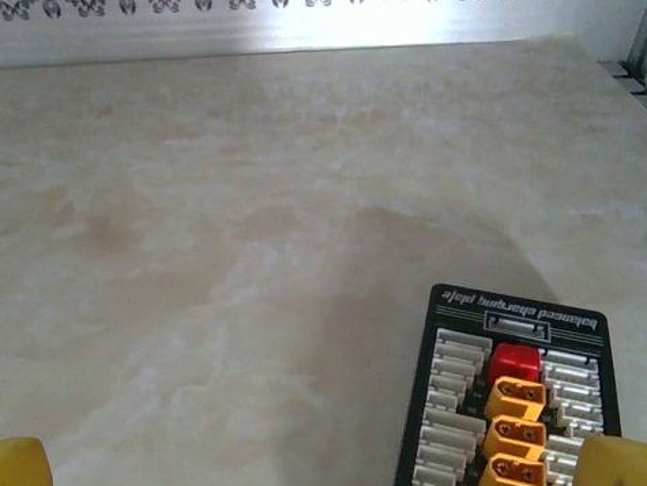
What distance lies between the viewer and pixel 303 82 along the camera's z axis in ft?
1.314

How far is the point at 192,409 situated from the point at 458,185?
0.188m

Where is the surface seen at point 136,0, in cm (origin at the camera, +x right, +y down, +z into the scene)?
(-14.5, -18.8, 41.6)

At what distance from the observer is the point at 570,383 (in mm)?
181

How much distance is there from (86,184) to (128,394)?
154 mm

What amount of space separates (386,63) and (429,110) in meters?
0.081

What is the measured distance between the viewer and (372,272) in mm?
251

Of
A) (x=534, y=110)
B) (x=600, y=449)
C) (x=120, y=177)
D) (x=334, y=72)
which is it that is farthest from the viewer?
(x=334, y=72)

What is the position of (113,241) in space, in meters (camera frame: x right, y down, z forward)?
(-0.107, -0.001, 0.271)

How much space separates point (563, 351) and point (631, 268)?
0.283ft

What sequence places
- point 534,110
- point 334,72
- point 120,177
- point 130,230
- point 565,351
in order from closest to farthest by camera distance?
point 565,351
point 130,230
point 120,177
point 534,110
point 334,72

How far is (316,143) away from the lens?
13.28 inches

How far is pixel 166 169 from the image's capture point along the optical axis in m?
0.319

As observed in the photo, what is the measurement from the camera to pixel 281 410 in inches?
7.79

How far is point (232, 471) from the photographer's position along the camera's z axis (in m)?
0.180

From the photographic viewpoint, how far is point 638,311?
0.761ft

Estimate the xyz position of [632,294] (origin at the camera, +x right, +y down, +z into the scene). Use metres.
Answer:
(0.137, 0.023, 0.239)

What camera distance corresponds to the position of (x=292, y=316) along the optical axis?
0.232 metres

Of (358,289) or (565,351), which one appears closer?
(565,351)

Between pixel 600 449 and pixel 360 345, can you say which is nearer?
pixel 600 449

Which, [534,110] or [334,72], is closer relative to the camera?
[534,110]

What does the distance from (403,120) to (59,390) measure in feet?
0.848

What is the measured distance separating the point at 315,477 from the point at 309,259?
0.354 feet
